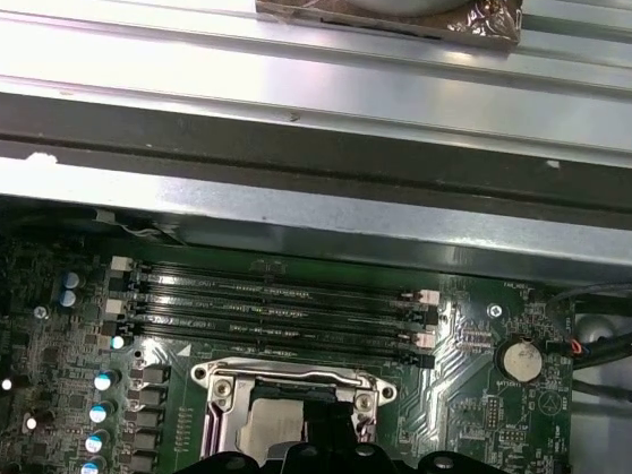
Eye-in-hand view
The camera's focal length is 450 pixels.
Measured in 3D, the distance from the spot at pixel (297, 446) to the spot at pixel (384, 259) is 0.11 m.
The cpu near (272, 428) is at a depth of 0.21 m.
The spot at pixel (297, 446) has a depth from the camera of 0.12 m.
